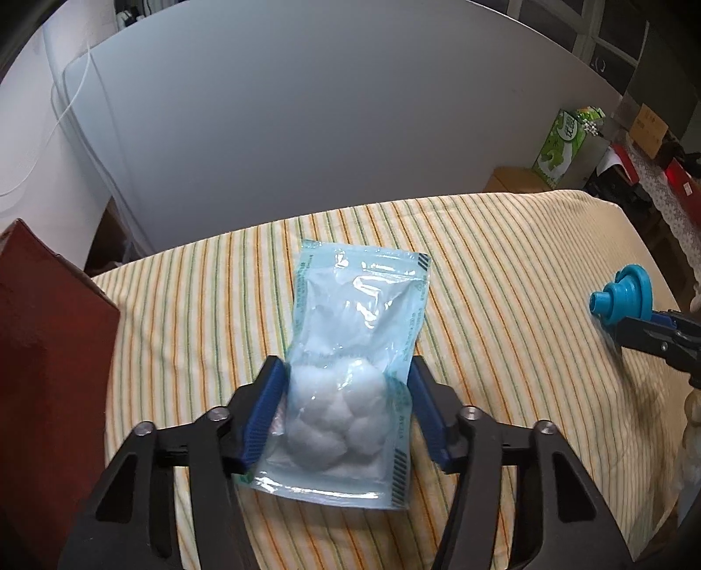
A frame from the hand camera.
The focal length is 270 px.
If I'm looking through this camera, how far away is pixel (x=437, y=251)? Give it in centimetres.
~15.5 centimetres
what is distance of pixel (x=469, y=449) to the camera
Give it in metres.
~0.063 metres
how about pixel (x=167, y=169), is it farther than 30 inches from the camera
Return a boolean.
false
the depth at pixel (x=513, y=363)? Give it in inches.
~4.8 inches
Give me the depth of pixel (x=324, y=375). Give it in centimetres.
~10.8 centimetres
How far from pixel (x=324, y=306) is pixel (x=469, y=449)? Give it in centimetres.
~9.1 centimetres
